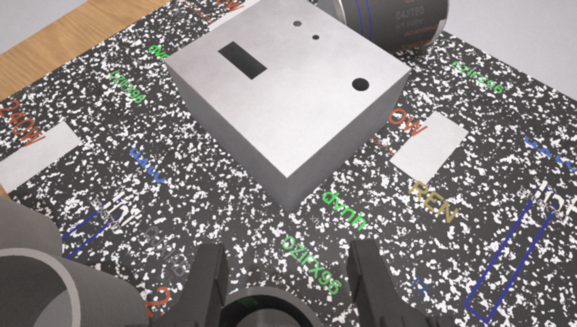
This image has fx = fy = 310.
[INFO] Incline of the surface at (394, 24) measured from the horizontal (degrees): 61
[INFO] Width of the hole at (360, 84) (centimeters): 1.3
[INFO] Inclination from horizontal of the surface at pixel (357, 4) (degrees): 25
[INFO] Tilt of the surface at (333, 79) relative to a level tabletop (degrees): 0
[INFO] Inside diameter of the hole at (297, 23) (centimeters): 0.7
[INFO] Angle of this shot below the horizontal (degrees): 63
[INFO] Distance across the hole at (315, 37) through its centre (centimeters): 0.6
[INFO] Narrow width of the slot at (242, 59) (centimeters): 1.6
